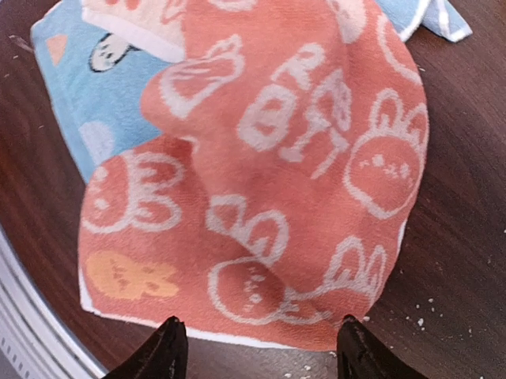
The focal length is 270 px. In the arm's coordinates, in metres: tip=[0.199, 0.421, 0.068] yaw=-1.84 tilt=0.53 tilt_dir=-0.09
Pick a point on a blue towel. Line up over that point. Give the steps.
Blue towel: at (97, 75)
Where the gripper would land: (270, 293)
Gap right in the picture ≈ -0.123 m
Gap up in the picture ≈ 0.146 m
Picture right, in the arm's axes = (cos(yaw), sin(yaw)) = (cos(-1.84), sin(-1.84)) = (-0.266, -0.964)
Picture up, in the arm's axes = (-sin(yaw), cos(yaw)) = (0.964, -0.266)
Move = gap right × picture right + gap up × picture up = -0.123 × (-0.266, -0.964) + 0.146 × (0.964, -0.266) = (0.173, 0.080) m
New position = tip + move = (0.199, 0.421) + (0.173, 0.080) = (0.372, 0.501) m
Distance to move = √(0.173² + 0.080²) = 0.191 m
Already lined up (within 0.02 m)? 0.191 ≥ 0.02, so no
